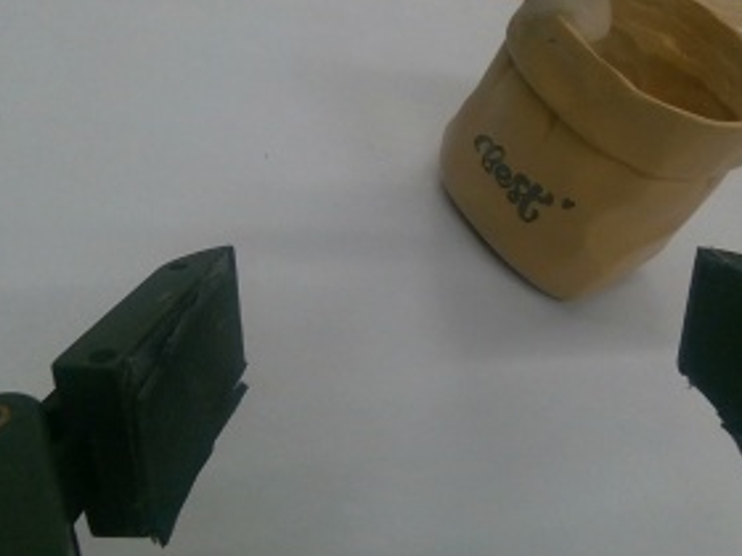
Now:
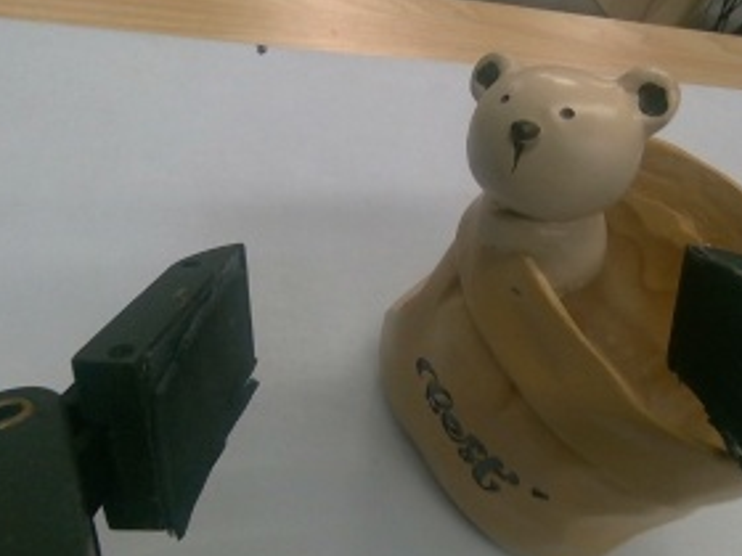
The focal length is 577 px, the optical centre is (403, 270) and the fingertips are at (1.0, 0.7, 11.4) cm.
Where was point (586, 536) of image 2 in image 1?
[607, 232]
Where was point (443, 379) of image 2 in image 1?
[497, 139]
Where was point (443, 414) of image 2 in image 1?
[496, 168]
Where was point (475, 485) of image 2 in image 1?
[520, 223]
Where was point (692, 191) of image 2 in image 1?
[672, 14]
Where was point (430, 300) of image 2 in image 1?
[486, 88]
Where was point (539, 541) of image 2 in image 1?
[568, 264]
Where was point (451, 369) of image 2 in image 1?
[504, 128]
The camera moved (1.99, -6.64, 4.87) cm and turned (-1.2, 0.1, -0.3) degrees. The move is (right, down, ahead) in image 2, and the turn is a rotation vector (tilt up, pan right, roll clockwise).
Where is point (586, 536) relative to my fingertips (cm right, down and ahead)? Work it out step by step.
In image 1: (607, 232)
Lens distortion: small
Corrected for the turn = (607, 232) rotated by (1.2, -0.1, 0.3) degrees = (606, 221)
Parallax in y = 221 - 536 = -315 px
Pixels from centre = 221 - 270 = -49 px
Depth = (focal length · move down - pixels from centre · move ahead) / parallax = (577 · (-6.64) - (-49) · 4.87) / (-315) = (-3831.28 - (-238.63)) / (-315) = -3592.65 / (-315) = 11.4 cm
Right of the camera = (x - centre x) · depth / focal length = (586 - 403) · 11.4 / 577 = 3.6 cm
Down from the camera = (y - centre y) · depth / focal length = (536 - 270) · 11.4 / 577 = 5.3 cm
From the fingertips = (right, down, depth) - fingertips = (3.6, 5.3, 11.4) - (1.0, 0.7, 11.4) = (2.6, 4.6, 0.0) cm
Between the fingers? no
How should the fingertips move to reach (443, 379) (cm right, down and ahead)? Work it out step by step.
In image 1: (497, 139)
Lens distortion: small
Corrected for the turn = (497, 139) rotated by (1.2, -0.1, 0.3) degrees = (497, 127)
Parallax in y = 127 - 379 = -252 px
Pixels from centre = 127 - 270 = -143 px
Depth = (focal length · move down - pixels from centre · move ahead) / parallax = (577 · (-6.64) - (-143) · 4.87) / (-252) = (-3831.28 - (-696.41)) / (-252) = -3134.87 / (-252) = 12.4 cm
Right of the camera = (x - centre x) · depth / focal length = (443 - 403) · 12.4 / 577 = 0.9 cm
Down from the camera = (y - centre y) · depth / focal length = (379 - 270) · 12.4 / 577 = 2.3 cm
From the fingertips = (right, down, depth) - fingertips = (0.9, 2.3, 12.4) - (1.0, 0.7, 11.4) = (-0.1, 1.6, 1.0) cm
Between the fingers? no
